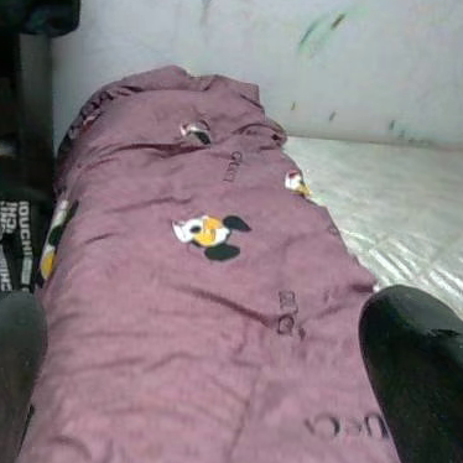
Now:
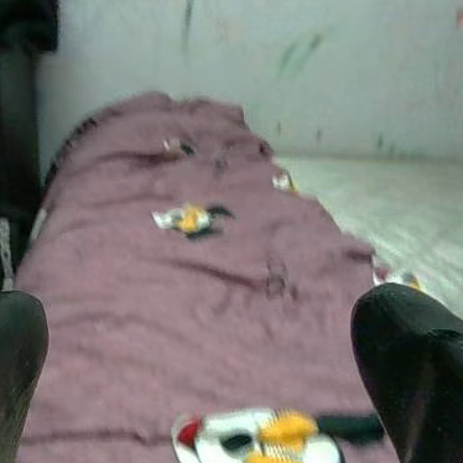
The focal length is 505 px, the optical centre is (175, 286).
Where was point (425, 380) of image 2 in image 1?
on the gripper
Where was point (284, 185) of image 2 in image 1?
[296, 186]
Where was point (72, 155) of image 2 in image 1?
[90, 137]
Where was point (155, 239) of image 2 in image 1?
[175, 257]
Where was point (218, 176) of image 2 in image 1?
[233, 174]
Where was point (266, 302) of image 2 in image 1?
[277, 341]
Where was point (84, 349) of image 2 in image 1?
[125, 396]
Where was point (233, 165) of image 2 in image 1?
[247, 158]
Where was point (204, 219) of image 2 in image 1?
[221, 232]
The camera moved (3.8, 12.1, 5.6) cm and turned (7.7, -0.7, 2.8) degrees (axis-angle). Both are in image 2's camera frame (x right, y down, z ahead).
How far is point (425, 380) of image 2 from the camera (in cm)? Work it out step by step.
Same point in image 1: it moves with the camera, so can't triangulate
Depth by eye: about 7.6 cm
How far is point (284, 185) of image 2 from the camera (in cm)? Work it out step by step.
Same point in image 1: (296, 186)
Lens distortion: small
Corrected for the turn = (296, 186) rotated by (-7.7, 0.7, -2.8) degrees = (297, 249)
Shift in y = 249 - 185 = 64 px
Pixels from centre = 249 - 286 = -37 px
Depth = (focal length * move down - pixels from centre * move ahead) / shift = (505 * 12.1 - (-37) * 5.6) / 64 = (6110.5 - (-207.2)) / 64 = 6317.7 / 64 = 98.7 cm
